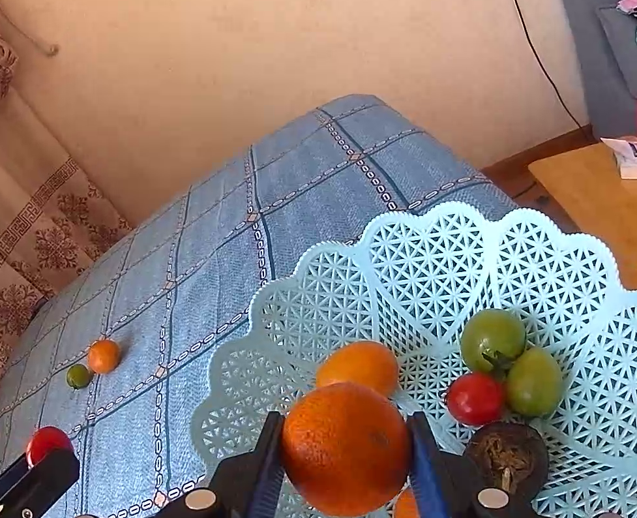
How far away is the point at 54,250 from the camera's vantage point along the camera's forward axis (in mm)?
888

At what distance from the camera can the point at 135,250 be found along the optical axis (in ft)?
1.970

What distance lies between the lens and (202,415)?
0.590 ft

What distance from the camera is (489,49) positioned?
1128 mm

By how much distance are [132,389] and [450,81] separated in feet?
4.140

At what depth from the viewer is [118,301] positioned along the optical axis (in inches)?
19.32

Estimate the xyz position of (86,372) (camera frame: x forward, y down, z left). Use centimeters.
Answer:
(40.2, 12.2, 27.6)

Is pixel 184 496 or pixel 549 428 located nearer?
pixel 184 496

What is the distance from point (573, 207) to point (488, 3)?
75.8cm

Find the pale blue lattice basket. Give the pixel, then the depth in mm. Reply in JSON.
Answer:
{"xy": [596, 314], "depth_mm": 152}

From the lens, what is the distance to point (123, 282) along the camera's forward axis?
52.8 cm

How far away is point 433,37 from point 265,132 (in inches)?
24.23

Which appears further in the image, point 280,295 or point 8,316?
point 8,316

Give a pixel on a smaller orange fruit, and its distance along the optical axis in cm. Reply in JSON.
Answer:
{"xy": [358, 363], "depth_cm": 19.1}

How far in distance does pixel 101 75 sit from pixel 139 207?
19.24 inches

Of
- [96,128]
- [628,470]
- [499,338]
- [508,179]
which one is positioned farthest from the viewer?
[508,179]

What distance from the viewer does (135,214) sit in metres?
1.315

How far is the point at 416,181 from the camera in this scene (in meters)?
0.338

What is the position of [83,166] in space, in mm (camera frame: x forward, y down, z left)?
(1171, -343, 793)
